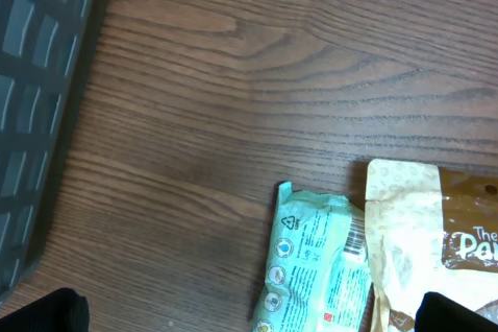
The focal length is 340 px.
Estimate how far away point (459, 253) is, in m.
0.20
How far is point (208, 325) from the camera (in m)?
0.26
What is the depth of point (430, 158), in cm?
24.1
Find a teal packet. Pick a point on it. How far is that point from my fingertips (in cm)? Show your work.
Where the fingertips would meet: at (243, 308), depth ≈ 9.5 cm
Teal packet: at (312, 304), depth ≈ 22.6 cm
Forward = object depth - fingertip depth = 22.6 - 9.5 = 13.1 cm
Right of the fingertips ≈ 4.4 cm
Down from the fingertips ≈ 4.3 cm
Distance = √(forward² + right² + down²) = √(13.1² + 4.4² + 4.3²) = 14.5 cm
